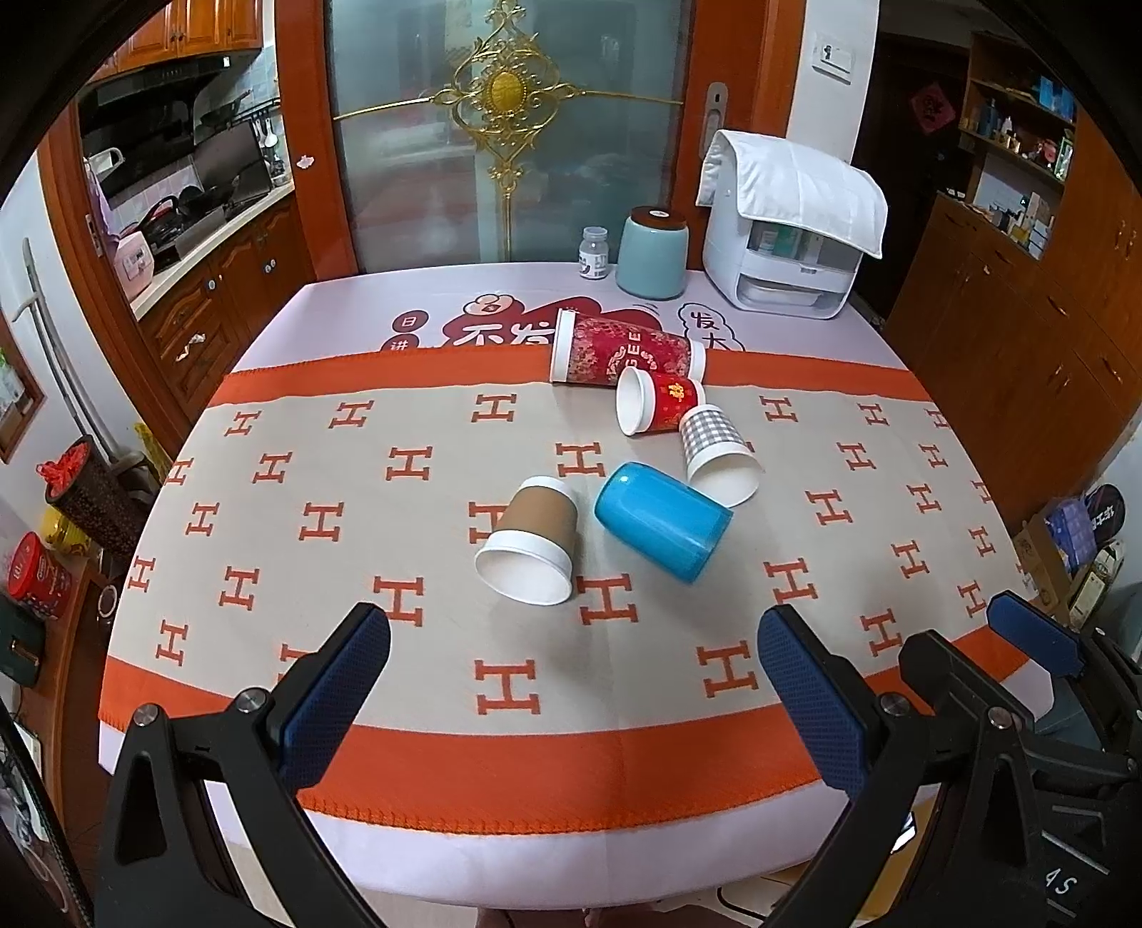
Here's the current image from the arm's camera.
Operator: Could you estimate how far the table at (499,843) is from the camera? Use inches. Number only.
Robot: 9.2
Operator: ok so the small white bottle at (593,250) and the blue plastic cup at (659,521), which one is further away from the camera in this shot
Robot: small white bottle
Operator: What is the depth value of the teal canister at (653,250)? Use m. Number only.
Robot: 0.606
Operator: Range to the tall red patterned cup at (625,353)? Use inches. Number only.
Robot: 18.4
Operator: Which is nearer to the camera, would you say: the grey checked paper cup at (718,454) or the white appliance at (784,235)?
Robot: grey checked paper cup
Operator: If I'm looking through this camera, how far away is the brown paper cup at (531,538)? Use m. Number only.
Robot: 0.316
